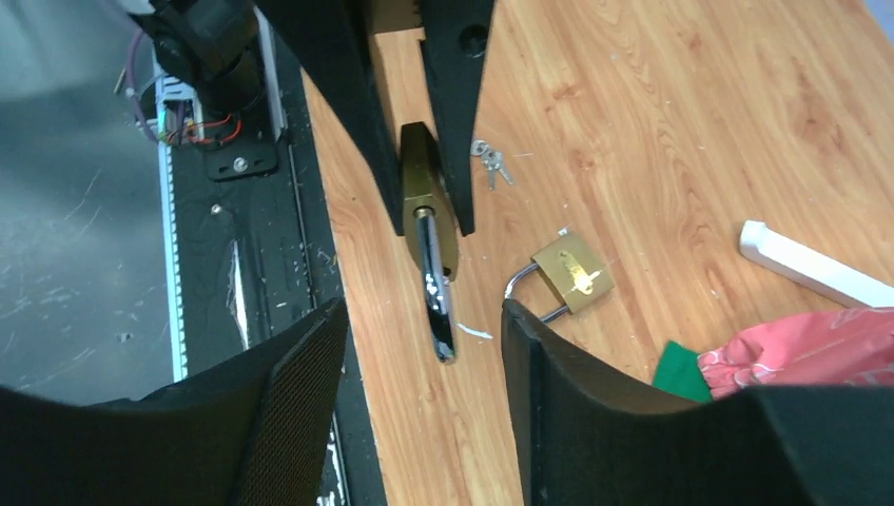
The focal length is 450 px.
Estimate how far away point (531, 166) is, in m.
0.480
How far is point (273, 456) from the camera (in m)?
0.087
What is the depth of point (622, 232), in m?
0.460
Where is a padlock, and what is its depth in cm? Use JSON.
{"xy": [569, 266], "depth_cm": 43.7}
